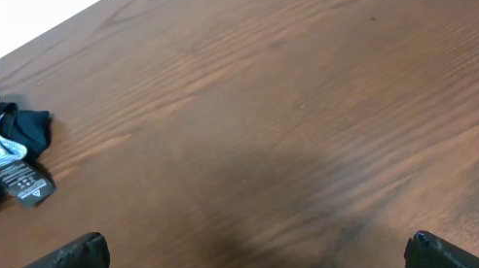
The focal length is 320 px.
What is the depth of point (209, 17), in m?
0.39
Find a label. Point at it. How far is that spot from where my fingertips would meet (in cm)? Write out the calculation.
Where the fingertips would meet: pixel (255, 248), depth ≈ 9.5 cm
Label: pixel (27, 185), depth ≈ 28.6 cm
Forward = object depth - fingertip depth = 28.6 - 9.5 = 19.1 cm
Right of the fingertips ≈ -21.0 cm
Down from the fingertips ≈ 1.1 cm
Total distance = √(forward² + right² + down²) = √(19.1² + (-21.0)² + 1.1²) = 28.4 cm
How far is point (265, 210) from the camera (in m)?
0.22
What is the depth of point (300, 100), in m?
0.27
